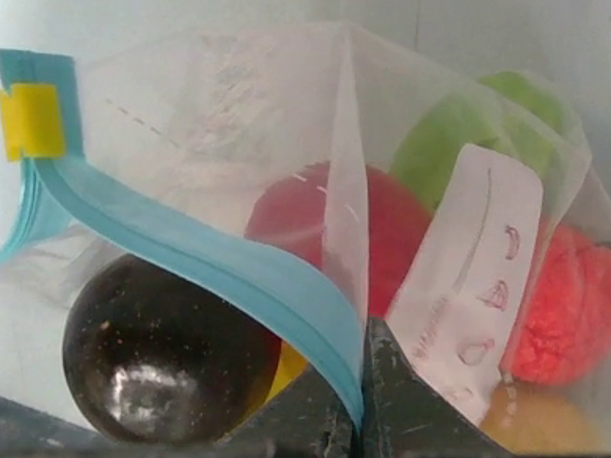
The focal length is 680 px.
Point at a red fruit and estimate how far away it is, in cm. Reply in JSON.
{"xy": [580, 305], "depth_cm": 26.2}
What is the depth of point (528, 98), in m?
0.305
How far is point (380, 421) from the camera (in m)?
0.088
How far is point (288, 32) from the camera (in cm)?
35.7
